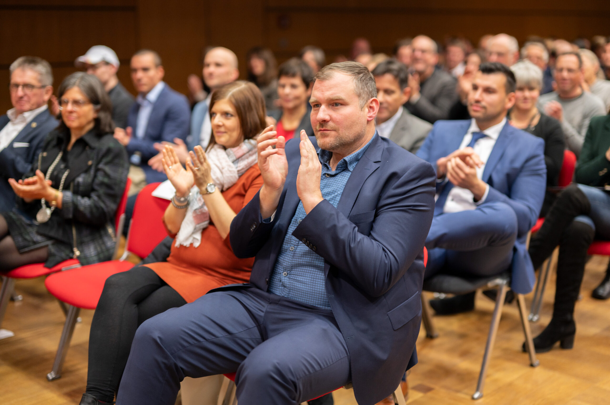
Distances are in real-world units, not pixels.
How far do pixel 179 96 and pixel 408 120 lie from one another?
6.34 ft

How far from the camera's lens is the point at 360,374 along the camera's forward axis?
158 cm

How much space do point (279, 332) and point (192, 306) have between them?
28 cm

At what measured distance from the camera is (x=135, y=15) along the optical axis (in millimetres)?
6781

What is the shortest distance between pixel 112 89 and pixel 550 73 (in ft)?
16.9

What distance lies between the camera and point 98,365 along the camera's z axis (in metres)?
1.92

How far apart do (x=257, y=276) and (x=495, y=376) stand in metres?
1.33

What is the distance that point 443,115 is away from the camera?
4512 mm

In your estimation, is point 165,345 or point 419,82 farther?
point 419,82

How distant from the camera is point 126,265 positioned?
101 inches

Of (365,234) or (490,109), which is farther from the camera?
(490,109)

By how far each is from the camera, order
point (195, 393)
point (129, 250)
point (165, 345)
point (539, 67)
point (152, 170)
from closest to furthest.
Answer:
point (165, 345)
point (195, 393)
point (129, 250)
point (152, 170)
point (539, 67)

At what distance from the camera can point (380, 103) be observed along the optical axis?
328 cm

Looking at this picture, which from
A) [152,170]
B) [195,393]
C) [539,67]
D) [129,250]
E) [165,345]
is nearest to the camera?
[165,345]

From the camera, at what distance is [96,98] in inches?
111

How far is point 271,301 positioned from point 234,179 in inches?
24.1

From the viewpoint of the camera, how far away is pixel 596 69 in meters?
5.25

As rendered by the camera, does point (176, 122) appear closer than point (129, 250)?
No

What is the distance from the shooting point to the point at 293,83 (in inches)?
145

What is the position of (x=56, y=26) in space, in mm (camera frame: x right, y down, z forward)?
(-2713, -1927, 6195)

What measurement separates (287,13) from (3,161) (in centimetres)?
593

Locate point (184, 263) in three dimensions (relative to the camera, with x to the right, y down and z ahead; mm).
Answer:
(-468, 237, 2215)

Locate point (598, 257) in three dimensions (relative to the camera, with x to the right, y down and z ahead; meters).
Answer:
(2.20, 0.41, 4.25)
